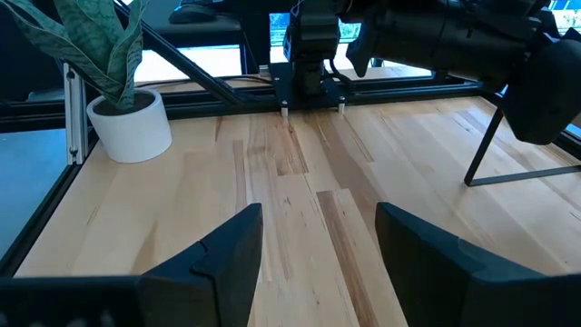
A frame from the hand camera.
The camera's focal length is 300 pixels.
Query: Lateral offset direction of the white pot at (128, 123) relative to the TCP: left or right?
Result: left
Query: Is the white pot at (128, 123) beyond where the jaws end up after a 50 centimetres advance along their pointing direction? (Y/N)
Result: N
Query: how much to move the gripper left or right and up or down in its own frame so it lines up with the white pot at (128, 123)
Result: 23.7 centimetres to the left, then 3.1 centimetres down
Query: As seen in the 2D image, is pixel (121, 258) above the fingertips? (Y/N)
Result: N
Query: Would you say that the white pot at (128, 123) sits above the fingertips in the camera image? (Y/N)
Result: Y
